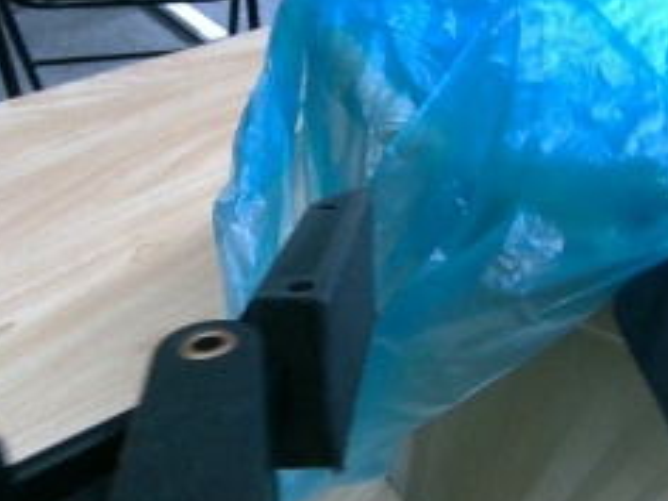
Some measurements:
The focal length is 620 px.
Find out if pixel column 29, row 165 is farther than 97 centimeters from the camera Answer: no
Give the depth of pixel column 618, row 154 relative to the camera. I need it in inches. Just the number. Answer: 3.5
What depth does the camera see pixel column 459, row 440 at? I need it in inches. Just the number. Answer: 7.5
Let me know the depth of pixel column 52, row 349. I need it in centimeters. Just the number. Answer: 32.6
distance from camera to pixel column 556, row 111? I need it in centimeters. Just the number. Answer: 9.5
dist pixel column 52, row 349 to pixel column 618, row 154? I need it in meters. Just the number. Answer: 0.302
